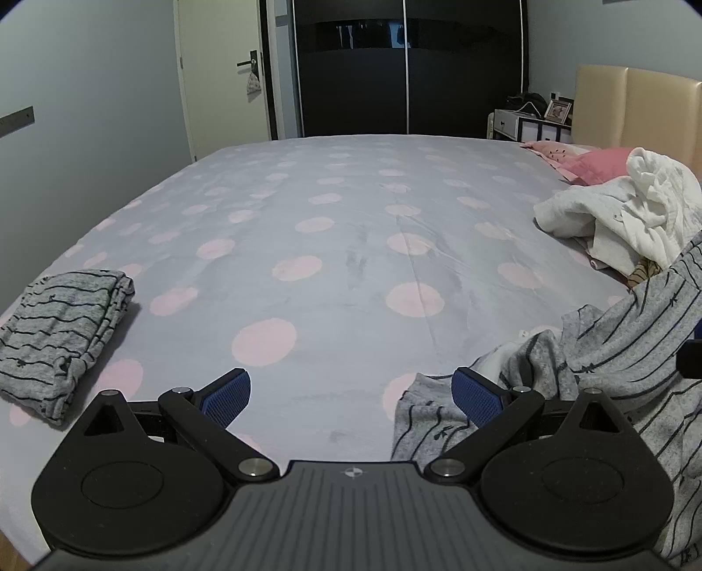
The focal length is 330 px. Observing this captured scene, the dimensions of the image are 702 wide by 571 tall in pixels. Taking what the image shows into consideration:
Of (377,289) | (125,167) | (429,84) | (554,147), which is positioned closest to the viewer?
(377,289)

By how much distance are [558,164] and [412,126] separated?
145.6cm

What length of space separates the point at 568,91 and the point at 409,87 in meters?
1.14

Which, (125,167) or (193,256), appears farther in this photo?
(125,167)

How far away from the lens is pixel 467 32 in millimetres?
1710

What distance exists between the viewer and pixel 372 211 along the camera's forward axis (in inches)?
24.78

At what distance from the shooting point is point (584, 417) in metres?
0.07

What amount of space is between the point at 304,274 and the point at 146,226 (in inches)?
19.73

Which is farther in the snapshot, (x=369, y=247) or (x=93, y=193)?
(x=93, y=193)

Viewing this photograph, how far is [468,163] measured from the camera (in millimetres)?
972

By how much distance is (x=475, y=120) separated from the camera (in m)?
2.08

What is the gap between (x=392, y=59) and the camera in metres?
1.91

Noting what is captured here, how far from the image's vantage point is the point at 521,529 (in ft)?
0.13

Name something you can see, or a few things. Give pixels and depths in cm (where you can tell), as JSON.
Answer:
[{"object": "pink pillow", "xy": [592, 160], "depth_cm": 73.8}, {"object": "beige headboard", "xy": [636, 106]}, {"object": "grey striped garment", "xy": [614, 343]}, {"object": "bed", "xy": [351, 229], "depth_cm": 56.7}]

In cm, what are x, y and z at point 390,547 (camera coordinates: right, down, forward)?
(0.6, 4.0, 4.0)

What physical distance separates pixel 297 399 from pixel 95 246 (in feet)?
2.30

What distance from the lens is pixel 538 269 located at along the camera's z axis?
44.7 centimetres

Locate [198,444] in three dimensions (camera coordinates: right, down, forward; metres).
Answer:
(-0.037, 0.036, 0.066)
